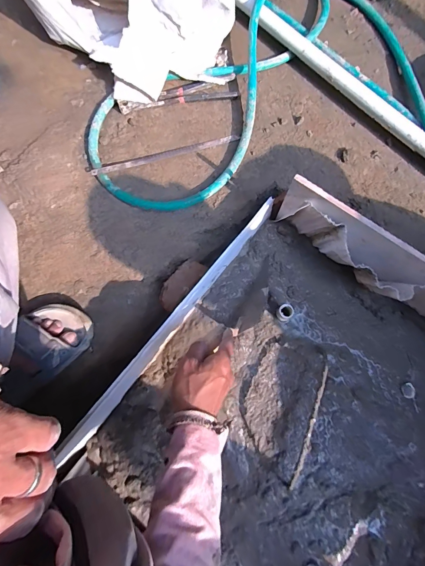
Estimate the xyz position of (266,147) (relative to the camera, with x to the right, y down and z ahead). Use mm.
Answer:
(110, -282, 626)

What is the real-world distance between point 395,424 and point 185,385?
1.243ft

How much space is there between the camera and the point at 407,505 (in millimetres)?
547

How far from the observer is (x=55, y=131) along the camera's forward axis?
60.2 centimetres

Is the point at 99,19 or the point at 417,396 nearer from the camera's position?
the point at 417,396

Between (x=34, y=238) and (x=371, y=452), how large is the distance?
2.237ft

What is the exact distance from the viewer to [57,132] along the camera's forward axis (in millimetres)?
604

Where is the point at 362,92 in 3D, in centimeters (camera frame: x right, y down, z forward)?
(29.7, -38.0, 58.9)

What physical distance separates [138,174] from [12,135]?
266 mm

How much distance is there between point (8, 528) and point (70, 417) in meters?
0.385

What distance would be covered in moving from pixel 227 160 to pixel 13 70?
1.594 ft

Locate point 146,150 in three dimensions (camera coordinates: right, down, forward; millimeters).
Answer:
(-133, -269, 611)

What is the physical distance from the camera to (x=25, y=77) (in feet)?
2.068

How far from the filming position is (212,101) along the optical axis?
2.058 feet

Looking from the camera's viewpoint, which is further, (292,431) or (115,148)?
(115,148)

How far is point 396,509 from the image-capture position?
1.792 ft

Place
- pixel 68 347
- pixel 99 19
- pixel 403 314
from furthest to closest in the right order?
pixel 99 19, pixel 403 314, pixel 68 347

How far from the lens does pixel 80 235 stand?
0.587m

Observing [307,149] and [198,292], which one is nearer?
[198,292]

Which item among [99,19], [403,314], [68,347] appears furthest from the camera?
[99,19]

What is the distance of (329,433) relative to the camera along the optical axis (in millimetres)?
553

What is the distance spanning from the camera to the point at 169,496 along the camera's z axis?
0.349 metres

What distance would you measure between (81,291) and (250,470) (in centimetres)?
40.3
